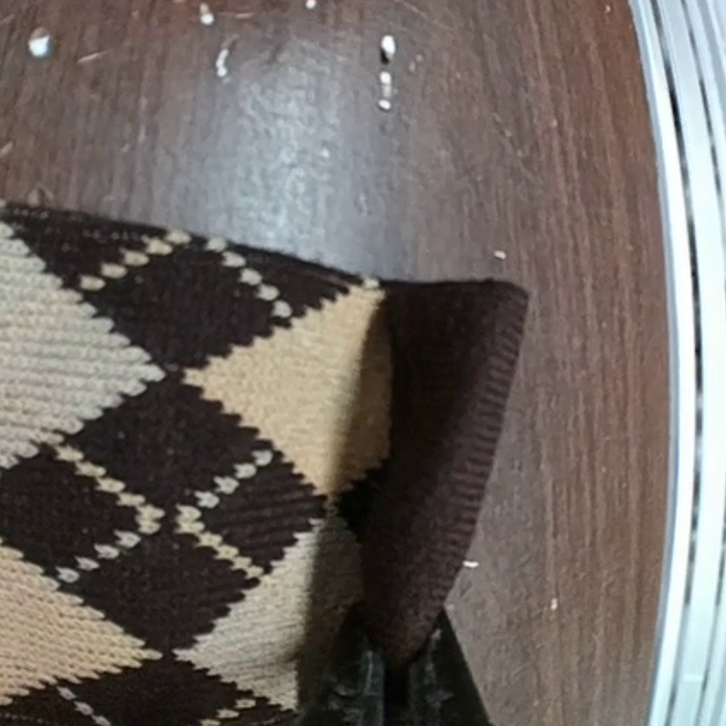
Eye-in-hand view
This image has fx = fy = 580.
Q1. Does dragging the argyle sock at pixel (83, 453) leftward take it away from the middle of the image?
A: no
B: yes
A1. B

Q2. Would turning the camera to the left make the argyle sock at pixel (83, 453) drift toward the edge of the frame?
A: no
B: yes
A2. A

